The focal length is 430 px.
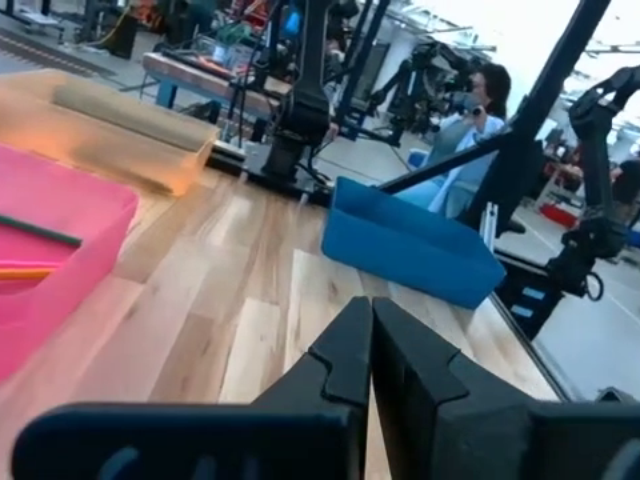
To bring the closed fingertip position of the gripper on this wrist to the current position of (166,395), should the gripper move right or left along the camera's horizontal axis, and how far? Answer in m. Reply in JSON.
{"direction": "left", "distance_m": 0.118}

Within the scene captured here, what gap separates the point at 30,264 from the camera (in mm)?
337

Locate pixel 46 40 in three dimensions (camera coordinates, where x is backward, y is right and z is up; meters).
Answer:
(-3.979, -2.470, 1.799)

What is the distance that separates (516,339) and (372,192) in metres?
0.321

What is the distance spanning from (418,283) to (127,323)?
383mm

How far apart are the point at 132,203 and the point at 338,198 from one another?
0.397 m

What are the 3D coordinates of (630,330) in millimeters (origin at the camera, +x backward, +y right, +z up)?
(-3490, 2609, -758)

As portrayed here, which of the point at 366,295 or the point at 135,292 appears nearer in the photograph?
the point at 135,292

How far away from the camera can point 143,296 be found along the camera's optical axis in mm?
375

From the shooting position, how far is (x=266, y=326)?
1.313 ft

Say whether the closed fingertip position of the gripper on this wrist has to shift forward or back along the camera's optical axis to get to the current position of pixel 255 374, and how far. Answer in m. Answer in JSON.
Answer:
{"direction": "forward", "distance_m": 0.232}

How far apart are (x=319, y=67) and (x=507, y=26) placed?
344.4cm

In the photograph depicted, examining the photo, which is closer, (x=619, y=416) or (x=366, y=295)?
(x=619, y=416)

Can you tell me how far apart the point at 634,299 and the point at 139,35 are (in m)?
5.411

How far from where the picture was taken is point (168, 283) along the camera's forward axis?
0.404m

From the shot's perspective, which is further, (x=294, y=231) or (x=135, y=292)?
(x=294, y=231)

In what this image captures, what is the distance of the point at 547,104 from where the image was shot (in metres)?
0.679

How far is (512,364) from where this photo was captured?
0.498m

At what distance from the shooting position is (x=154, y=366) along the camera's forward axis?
0.312m

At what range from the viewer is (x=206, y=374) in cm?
32.1

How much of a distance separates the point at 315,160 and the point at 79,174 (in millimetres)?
480

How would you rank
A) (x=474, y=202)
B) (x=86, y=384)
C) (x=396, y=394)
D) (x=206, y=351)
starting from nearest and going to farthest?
(x=396, y=394)
(x=86, y=384)
(x=206, y=351)
(x=474, y=202)

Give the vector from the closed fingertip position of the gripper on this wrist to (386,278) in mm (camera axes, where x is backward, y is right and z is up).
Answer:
(-484, 77, -32)

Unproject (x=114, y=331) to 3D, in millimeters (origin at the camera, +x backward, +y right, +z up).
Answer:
(-328, -154, -68)

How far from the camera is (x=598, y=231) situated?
0.787 metres

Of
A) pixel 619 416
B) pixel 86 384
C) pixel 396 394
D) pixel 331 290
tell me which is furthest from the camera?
pixel 331 290

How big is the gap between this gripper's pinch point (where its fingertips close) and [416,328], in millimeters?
24
